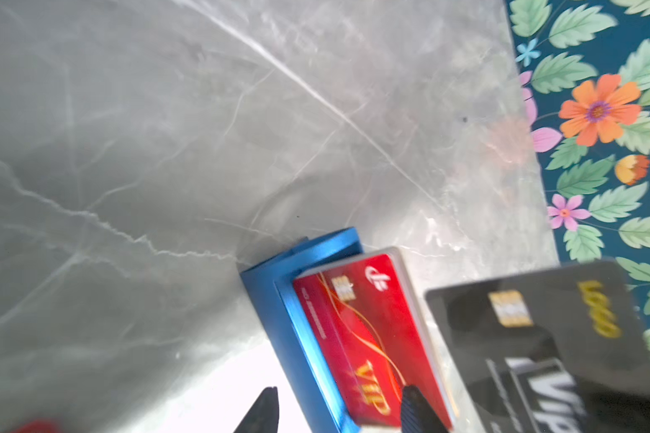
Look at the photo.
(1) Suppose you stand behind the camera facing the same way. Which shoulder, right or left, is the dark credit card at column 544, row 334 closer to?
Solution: Right.
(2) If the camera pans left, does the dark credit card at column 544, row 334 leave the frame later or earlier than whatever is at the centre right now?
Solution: Earlier.
